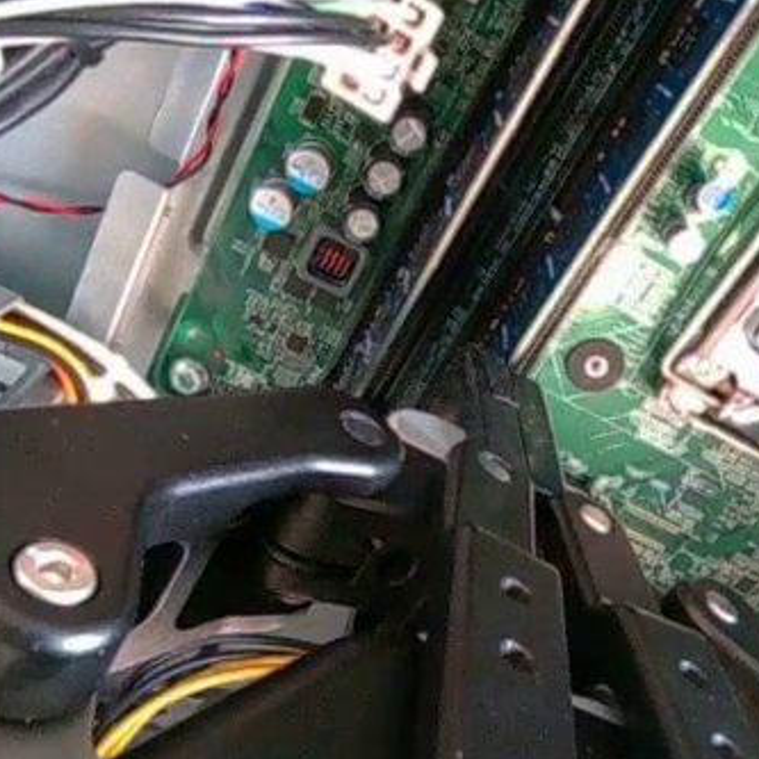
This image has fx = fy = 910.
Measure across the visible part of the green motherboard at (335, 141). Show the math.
Actual span ~ 3.2 cm
Edge pixels: (270, 111), (434, 187)
Apparent span = sqrt((434 - 270)**2 + (187 - 111)**2) = 181 px
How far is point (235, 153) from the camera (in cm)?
17.4
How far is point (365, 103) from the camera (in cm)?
14.2
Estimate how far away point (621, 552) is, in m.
0.122
